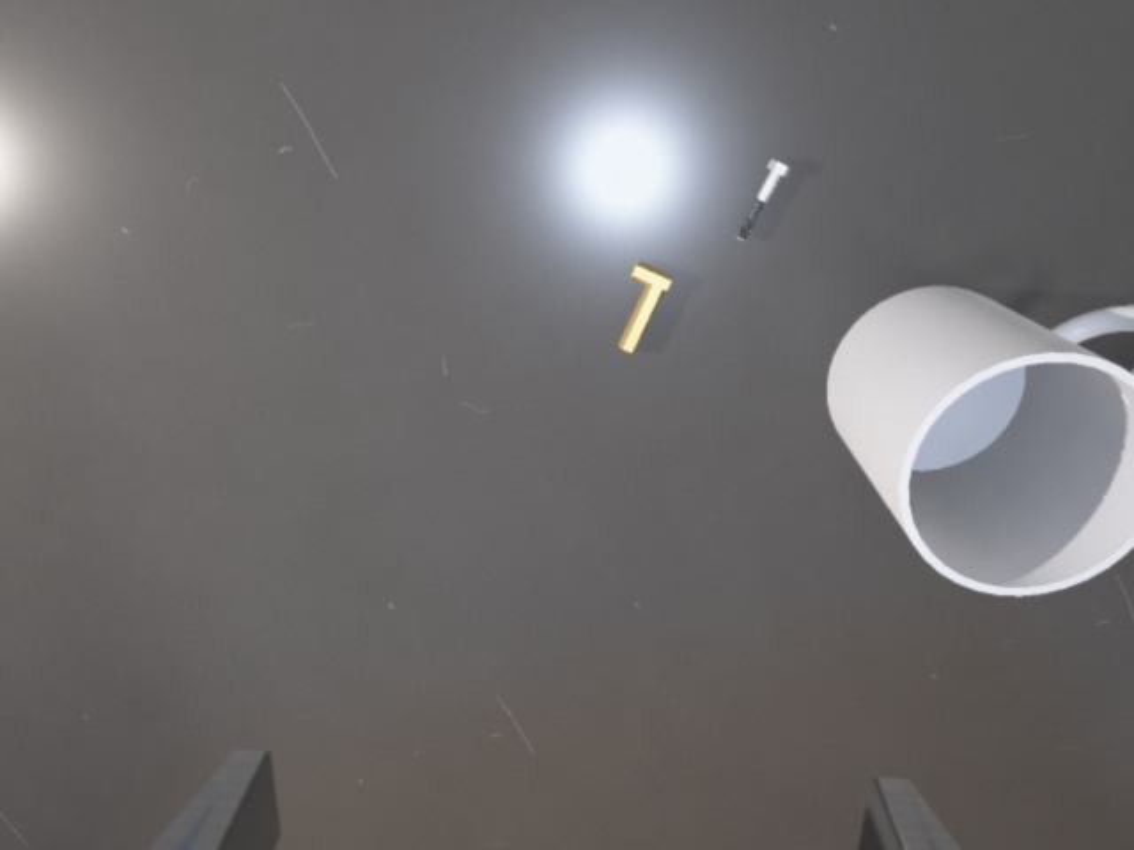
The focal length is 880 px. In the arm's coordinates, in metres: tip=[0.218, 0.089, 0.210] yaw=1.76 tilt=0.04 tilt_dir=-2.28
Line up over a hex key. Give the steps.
Hex key: at (645, 303)
Spot straight below the gripper: (602, 321)
Offset right in the image ≈ 0.019 m
Offset up in the image ≈ 0.011 m
Image right, in the arm's axes = (cos(yaw), sin(yaw)) = (cos(1.76), sin(1.76)) = (-0.188, 0.982)
Image up, in the arm's axes = (-sin(yaw), cos(yaw)) = (-0.982, -0.188)
Move = offset right × image right + offset up × image up = 0.019 × (-0.188, 0.982) + 0.011 × (-0.982, -0.188) = (-0.014, 0.017) m
Goal = tip + move = (0.218, 0.089) + (-0.014, 0.017) = (0.204, 0.106) m
Distance to move = √((-0.014)² + 0.017²) = 0.022 m
Already lined up (within 0.02 m)? 0.022 ≥ 0.02, so no
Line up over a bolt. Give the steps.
Bolt: at (764, 195)
Spot straight below the gripper: (602, 321)
Offset right in the image ≈ 0.066 m
Offset up in the image ≈ 0.058 m
Image right, in the arm's axes = (cos(yaw), sin(yaw)) = (cos(1.76), sin(1.76)) = (-0.188, 0.982)
Image up, in the arm's axes = (-sin(yaw), cos(yaw)) = (-0.982, -0.188)
Move = offset right × image right + offset up × image up = 0.066 × (-0.188, 0.982) + 0.058 × (-0.982, -0.188) = (-0.069, 0.054) m
Goal = tip + move = (0.218, 0.089) + (-0.069, 0.054) = (0.149, 0.143) m
Distance to move = √((-0.069)² + 0.054²) = 0.088 m
Already lined up (within 0.02 m)? 0.088 ≥ 0.02, so no
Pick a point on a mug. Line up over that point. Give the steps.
Mug: at (1001, 447)
Spot straight below the gripper: (602, 321)
Offset right in the image ≈ 0.182 m
Offset up in the image ≈ -0.048 m
Image right, in the arm's axes = (cos(yaw), sin(yaw)) = (cos(1.76), sin(1.76)) = (-0.188, 0.982)
Image up, in the arm's axes = (-sin(yaw), cos(yaw)) = (-0.982, -0.188)
Move = offset right × image right + offset up × image up = 0.182 × (-0.188, 0.982) + (-0.048) × (-0.982, -0.188) = (0.013, 0.188) m
Goal = tip + move = (0.218, 0.089) + (0.013, 0.188) = (0.231, 0.277) m
Distance to move = √(0.013² + 0.188²) = 0.188 m
Already lined up (within 0.02 m)? 0.188 ≥ 0.02, so no
